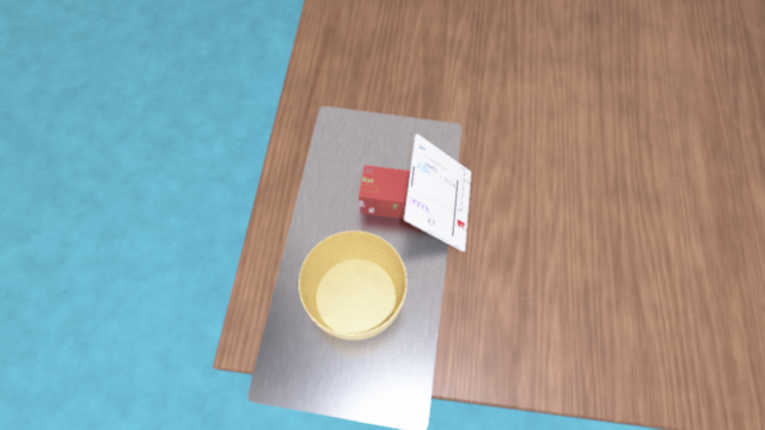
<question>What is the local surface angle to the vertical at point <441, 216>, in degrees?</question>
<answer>45 deg</answer>
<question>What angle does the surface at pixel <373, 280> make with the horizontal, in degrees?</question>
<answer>0 deg</answer>
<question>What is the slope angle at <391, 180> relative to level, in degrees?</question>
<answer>0 deg</answer>
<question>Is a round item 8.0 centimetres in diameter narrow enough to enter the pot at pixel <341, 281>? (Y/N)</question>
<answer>Y</answer>
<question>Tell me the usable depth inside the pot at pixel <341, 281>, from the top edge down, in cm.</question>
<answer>7.3 centimetres</answer>
